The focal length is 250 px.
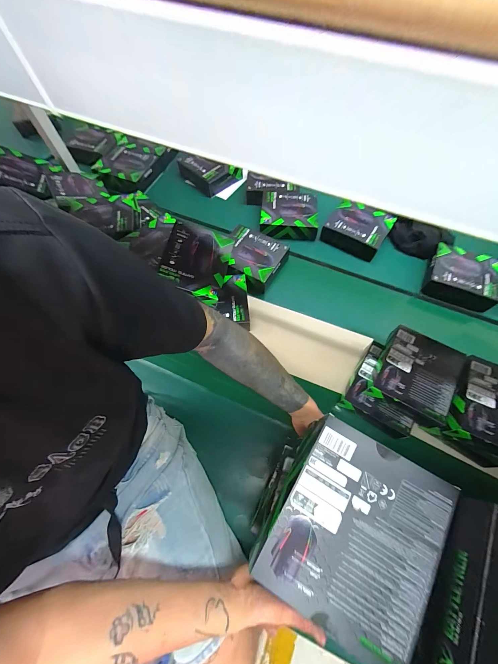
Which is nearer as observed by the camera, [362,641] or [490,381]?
[362,641]

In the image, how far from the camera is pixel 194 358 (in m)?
0.696

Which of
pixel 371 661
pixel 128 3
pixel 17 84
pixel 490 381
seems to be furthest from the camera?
pixel 490 381

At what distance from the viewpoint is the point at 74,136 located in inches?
40.81

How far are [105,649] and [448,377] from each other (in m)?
0.690

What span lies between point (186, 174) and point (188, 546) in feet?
3.514

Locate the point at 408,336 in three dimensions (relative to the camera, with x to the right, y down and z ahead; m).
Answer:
(0.371, 0.014, 0.566)

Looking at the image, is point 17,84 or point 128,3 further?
point 17,84

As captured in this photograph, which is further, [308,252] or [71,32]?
[308,252]

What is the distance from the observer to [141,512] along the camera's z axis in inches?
15.47

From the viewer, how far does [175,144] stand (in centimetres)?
12.4

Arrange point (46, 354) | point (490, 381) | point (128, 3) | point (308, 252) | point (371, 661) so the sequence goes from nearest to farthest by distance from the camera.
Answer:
point (128, 3), point (46, 354), point (371, 661), point (490, 381), point (308, 252)

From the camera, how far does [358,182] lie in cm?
10.2

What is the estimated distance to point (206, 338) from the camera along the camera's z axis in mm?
358

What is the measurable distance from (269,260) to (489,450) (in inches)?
26.80

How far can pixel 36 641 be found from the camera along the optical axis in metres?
0.233

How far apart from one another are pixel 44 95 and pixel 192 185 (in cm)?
92.2

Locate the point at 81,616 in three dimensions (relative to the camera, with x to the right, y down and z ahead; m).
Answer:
(-0.184, 0.315, 0.257)

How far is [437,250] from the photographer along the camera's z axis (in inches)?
29.24

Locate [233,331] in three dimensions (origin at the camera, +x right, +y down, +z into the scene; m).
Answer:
(-0.022, 0.003, 0.392)

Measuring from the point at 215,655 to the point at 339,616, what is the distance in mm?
302

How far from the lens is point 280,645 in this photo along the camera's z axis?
0.837 meters

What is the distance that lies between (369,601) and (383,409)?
386 mm
